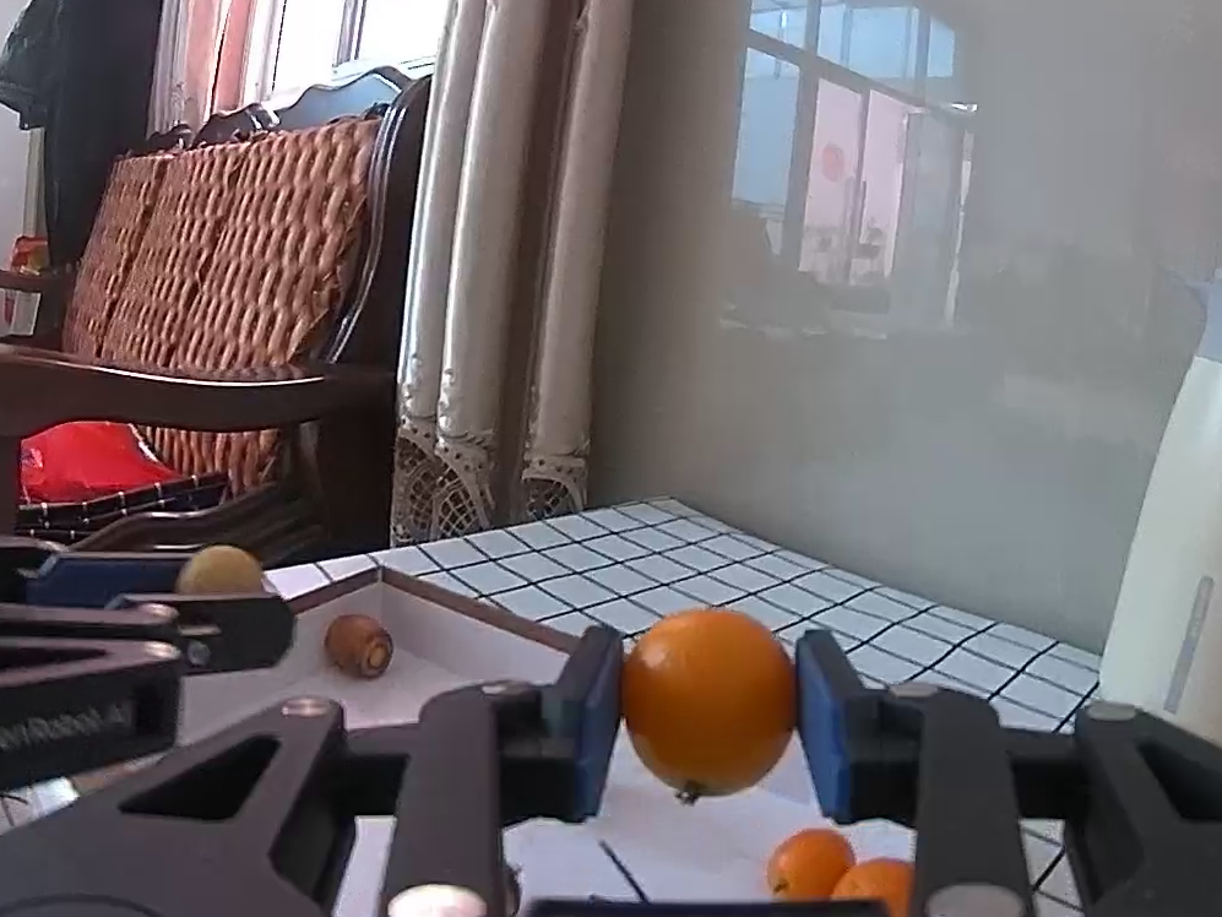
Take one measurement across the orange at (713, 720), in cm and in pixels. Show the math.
Actual size: about 2.8 cm
Edge pixels: (698, 608), (723, 795)
Size in the image = sqrt((723 - 698)^2 + (795 - 608)^2) = 189 px
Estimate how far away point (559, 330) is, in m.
0.809
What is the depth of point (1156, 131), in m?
0.538
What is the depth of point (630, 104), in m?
0.849
